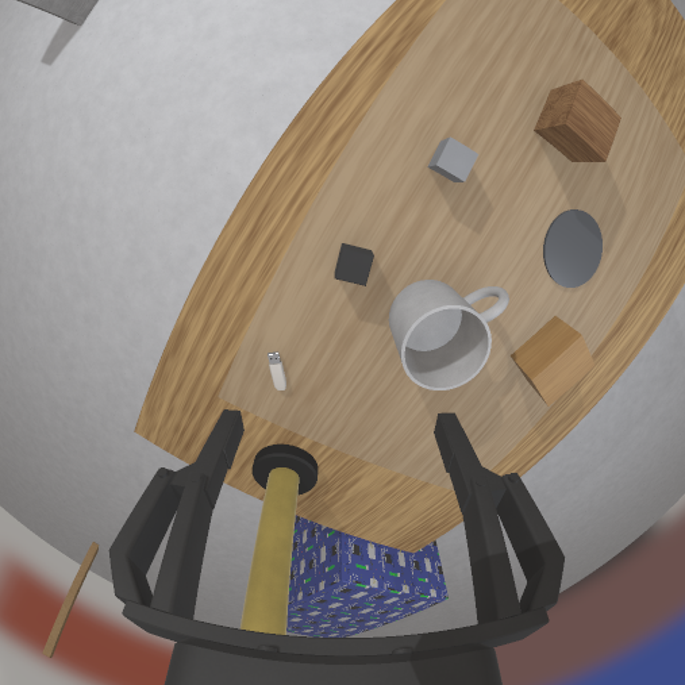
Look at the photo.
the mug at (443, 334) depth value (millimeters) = 343
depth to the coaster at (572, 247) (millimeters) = 298
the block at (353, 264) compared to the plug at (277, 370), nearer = block
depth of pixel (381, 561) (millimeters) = 1020
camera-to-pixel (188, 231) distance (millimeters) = 950
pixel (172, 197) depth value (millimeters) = 897
